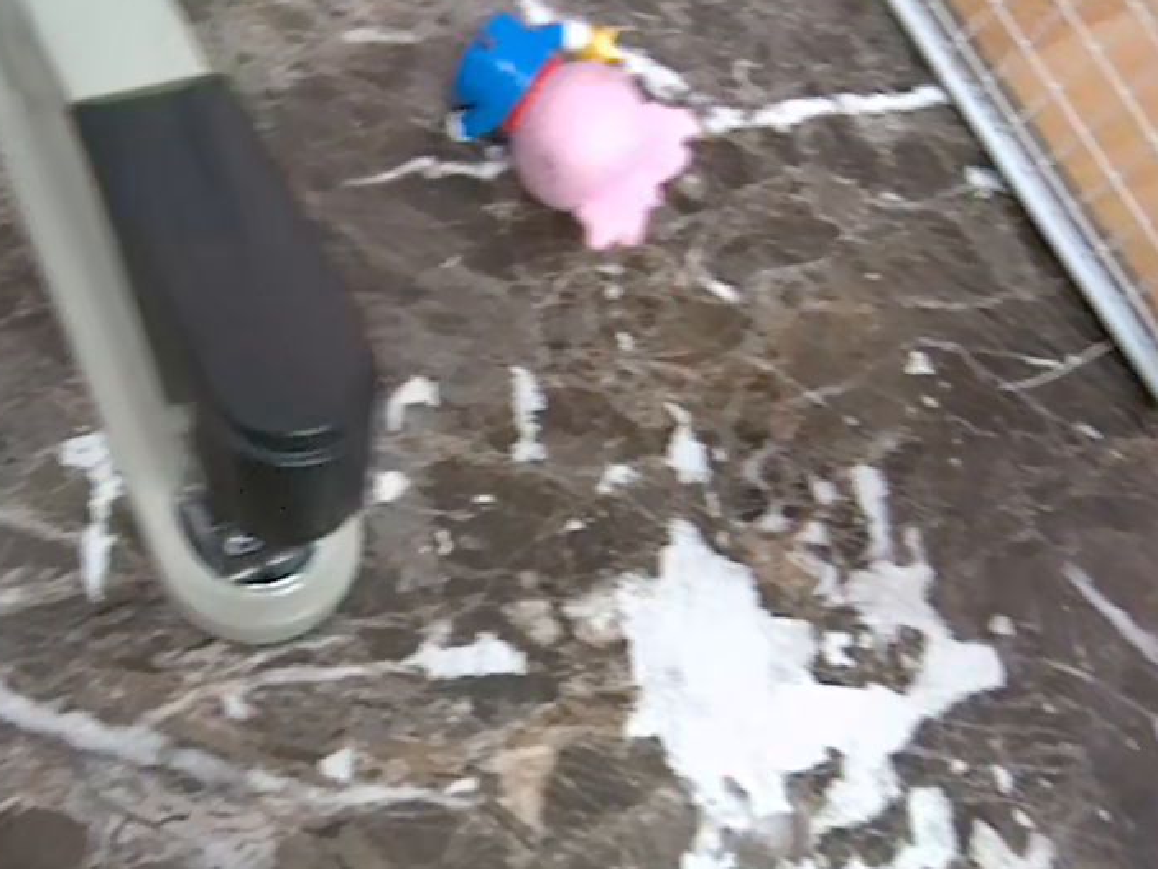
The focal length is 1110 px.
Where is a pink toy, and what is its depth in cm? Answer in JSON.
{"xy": [594, 139], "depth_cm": 22.8}
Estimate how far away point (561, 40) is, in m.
0.236
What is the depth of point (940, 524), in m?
0.256
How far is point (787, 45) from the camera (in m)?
0.288
